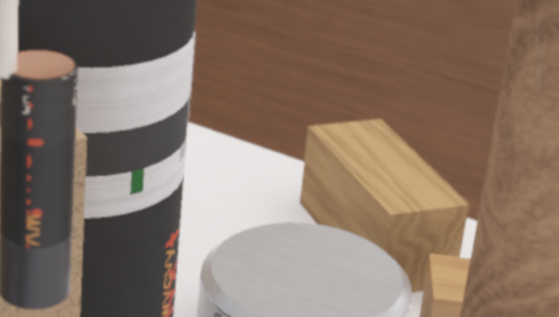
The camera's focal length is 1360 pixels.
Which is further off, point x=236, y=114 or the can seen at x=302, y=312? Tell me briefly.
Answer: point x=236, y=114
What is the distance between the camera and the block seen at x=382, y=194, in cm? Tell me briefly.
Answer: Looks like 59.5cm.
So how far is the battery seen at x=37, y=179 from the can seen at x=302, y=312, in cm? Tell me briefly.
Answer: ~27.5cm
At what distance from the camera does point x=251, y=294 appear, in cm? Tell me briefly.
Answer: Its depth is about 52.6cm.
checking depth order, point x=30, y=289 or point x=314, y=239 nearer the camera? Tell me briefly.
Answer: Point x=30, y=289 sits closer.
